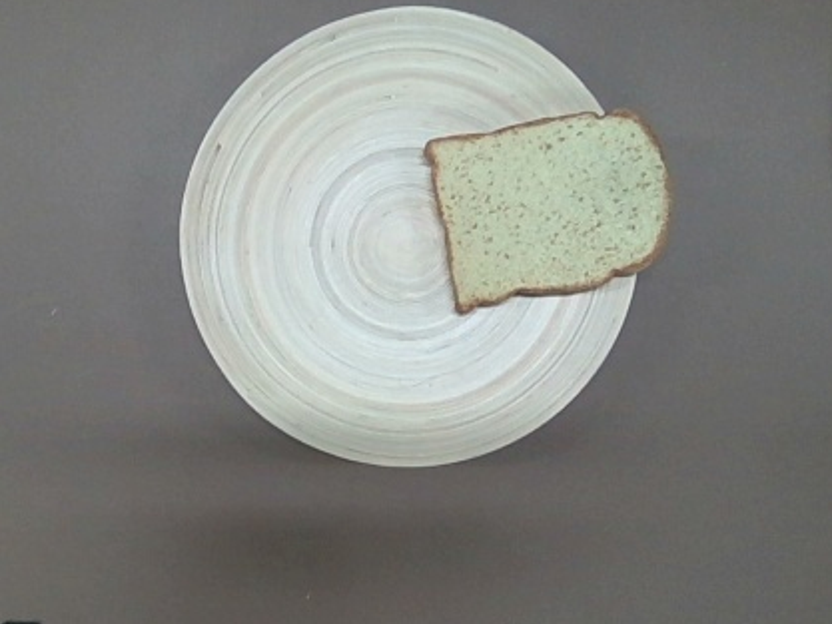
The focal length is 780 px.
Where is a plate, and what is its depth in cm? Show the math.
Position in the image: (310, 226)
Opposite edges: (356, 16), (445, 462)
Span in the image = √((445 − 356)² + (462 − 16)²) = 455 px
Actual span ≈ 30.6 cm
Depth = focal length × actual span / span in the image = 780 × 30.6 / 455 = 52.5 cm
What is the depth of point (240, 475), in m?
0.56
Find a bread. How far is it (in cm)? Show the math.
Position in the image: (553, 206)
Opposite edges: (444, 226), (668, 185)
Span in the image = √((668 − 444)² + (226 − 185)²) = 228 px
Actual span ≈ 14.3 cm
Depth = focal length × actual span / span in the image = 780 × 14.3 / 228 = 48.9 cm
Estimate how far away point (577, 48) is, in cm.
52.1
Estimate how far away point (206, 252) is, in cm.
52.5
